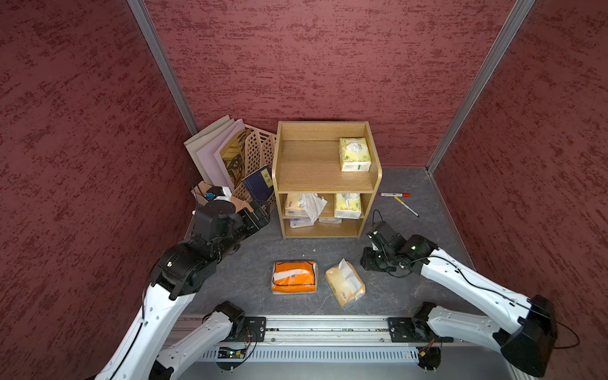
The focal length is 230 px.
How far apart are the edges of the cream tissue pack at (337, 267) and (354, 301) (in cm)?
12.4
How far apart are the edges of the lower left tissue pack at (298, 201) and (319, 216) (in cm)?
9.8
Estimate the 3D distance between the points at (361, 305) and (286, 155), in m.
0.60
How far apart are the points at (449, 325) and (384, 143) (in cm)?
81.6
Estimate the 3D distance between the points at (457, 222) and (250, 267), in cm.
94.2
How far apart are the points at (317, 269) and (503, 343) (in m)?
0.52
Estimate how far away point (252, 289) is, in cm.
83.7
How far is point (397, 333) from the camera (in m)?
0.75
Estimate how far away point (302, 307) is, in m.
0.80
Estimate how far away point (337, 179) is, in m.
0.75
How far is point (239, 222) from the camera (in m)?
0.54
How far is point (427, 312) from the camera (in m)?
0.66
